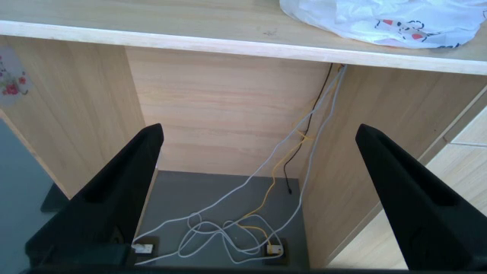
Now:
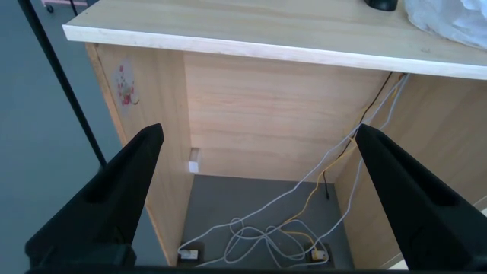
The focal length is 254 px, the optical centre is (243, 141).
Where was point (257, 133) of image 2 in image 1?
[211, 128]
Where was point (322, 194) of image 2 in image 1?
[284, 189]
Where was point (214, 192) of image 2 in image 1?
[176, 187]
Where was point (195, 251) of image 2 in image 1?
[150, 245]
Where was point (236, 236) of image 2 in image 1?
[192, 230]
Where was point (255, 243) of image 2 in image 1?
[210, 237]
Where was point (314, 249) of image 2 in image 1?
[268, 243]
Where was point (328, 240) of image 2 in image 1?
[284, 235]
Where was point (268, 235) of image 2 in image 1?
[225, 230]
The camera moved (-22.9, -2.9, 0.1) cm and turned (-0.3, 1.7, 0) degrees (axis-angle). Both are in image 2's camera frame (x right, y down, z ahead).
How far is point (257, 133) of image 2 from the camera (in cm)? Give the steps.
Same point in image 1: (211, 128)
Lens distortion: small
Corrected for the turn = (211, 128) rotated by (0.3, -1.7, 0) degrees = (203, 127)
Parallax in x = 203 − 257 = -54 px
Pixels from centre = 203 − 243 = -40 px
Depth = (focal length × move right − pixels from centre × move ahead) ÷ parallax = (254 × (-22.9) − (-40) × 0.1) ÷ (-54) = (-5816.6 − (-4)) ÷ (-54) = -5812.6 ÷ (-54) = 107.6 cm
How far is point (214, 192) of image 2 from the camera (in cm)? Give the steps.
Same point in image 1: (176, 187)
Lens distortion: small
Corrected for the turn = (176, 187) rotated by (0.3, -1.7, 0) degrees = (168, 186)
Parallax in x = 168 − 214 = -46 px
Pixels from centre = 168 − 243 = -75 px
Depth = (focal length × move right − pixels from centre × move ahead) ÷ parallax = (254 × (-22.9) − (-75) × 0.1) ÷ (-46) = (-5816.6 − (-7.5)) ÷ (-46) = -5809.1 ÷ (-46) = 126.3 cm
